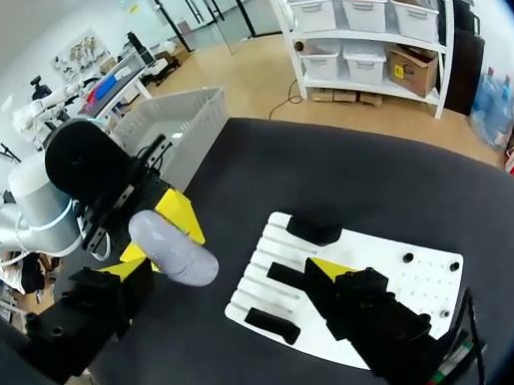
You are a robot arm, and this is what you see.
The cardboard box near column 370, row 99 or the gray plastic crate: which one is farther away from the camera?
cardboard box
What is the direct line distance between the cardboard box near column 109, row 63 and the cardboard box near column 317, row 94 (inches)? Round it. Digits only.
140
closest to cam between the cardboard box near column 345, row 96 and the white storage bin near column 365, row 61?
white storage bin
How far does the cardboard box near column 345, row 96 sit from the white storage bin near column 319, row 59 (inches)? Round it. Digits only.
14
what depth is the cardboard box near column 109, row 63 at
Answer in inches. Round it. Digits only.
111
